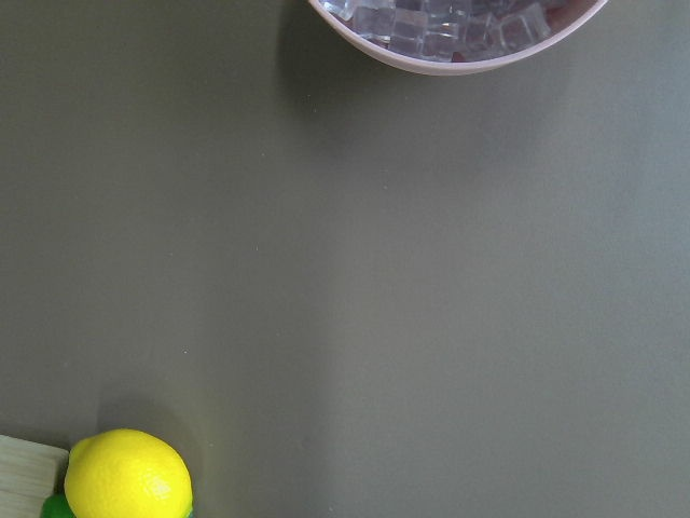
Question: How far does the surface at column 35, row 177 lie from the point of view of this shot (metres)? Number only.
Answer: 0.378

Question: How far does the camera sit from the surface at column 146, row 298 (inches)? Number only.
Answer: 15.0

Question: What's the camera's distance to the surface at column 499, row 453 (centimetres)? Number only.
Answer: 37.3

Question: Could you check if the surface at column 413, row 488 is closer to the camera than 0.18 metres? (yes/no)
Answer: No.

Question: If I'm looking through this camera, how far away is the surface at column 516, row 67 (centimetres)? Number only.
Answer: 35.4

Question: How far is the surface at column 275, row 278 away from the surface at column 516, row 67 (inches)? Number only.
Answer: 9.1

